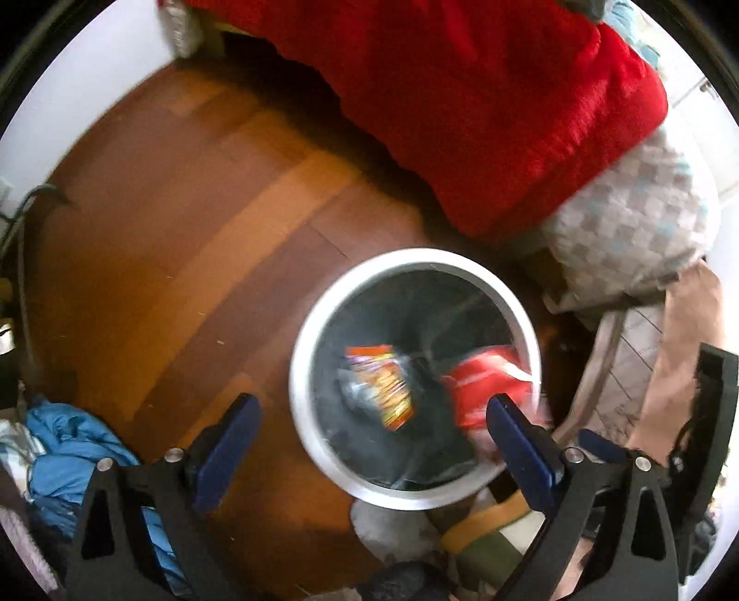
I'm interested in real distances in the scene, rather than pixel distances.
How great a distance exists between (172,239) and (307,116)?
44.4cm

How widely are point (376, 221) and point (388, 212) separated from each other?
0.114 feet

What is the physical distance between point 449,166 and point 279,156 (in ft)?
1.26

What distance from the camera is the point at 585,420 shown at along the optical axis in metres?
0.33

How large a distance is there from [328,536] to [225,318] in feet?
1.54

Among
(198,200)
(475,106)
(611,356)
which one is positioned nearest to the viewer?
(475,106)

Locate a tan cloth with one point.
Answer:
(684, 361)

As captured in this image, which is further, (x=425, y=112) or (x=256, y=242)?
(x=256, y=242)

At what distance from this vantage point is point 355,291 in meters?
0.24

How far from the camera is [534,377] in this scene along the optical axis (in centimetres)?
25.3

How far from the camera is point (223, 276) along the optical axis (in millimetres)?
492

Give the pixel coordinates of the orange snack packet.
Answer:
(381, 386)

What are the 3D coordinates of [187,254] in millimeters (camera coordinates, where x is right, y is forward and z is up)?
(-381, 487, 121)

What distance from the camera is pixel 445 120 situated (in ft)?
1.13

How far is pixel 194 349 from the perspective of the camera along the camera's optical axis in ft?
1.51

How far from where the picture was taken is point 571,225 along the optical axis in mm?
334

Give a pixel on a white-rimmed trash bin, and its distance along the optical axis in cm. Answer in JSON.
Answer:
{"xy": [319, 319], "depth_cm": 22.7}

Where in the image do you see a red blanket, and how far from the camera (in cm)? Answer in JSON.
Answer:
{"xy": [485, 93], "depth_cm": 26.9}

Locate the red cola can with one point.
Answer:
[485,393]

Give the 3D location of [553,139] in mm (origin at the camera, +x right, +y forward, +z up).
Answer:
(223, 249, 214)

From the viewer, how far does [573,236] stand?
34.0 cm

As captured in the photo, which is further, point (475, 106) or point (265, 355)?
point (265, 355)
